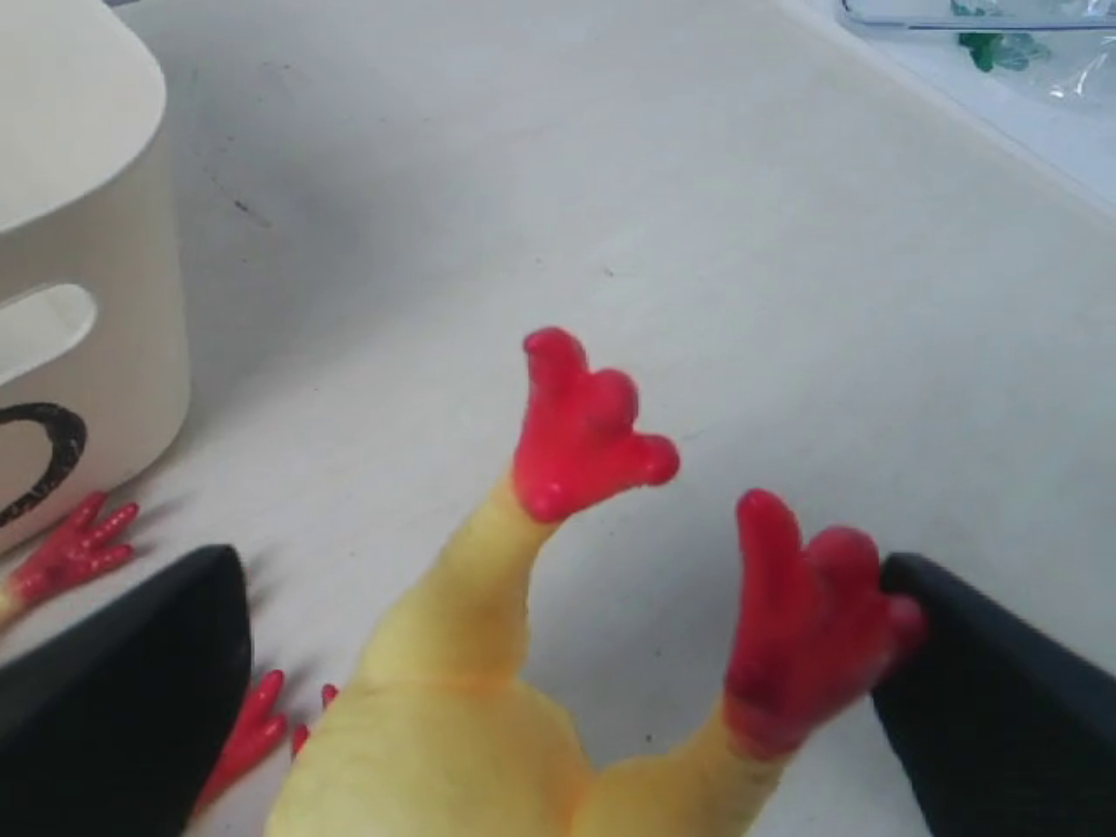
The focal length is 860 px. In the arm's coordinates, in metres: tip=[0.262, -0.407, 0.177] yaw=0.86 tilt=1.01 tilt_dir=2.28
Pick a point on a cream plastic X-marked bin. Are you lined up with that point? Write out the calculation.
Cream plastic X-marked bin: at (95, 367)
Spot straight below the gripper: (481, 730)
Error right in the image: about -0.112 m
Error up in the image: about 0.109 m
Image right, in the arm's axes = (cos(yaw), sin(yaw)) = (cos(0.86), sin(0.86)) = (0.652, 0.758)
Image up, in the arm's axes = (-sin(yaw), cos(yaw)) = (-0.758, 0.652)
Move = error right * image right + error up * image up = -0.112 * (0.652, 0.758) + 0.109 * (-0.758, 0.652) = (-0.156, -0.014) m
New position = tip + move = (0.262, -0.407) + (-0.156, -0.014) = (0.106, -0.421) m
Length of the move = sqrt((-0.156)^2 + (-0.014)^2) = 0.157 m
Lined up (within 0.02 m)? 0.157 >= 0.02, so no
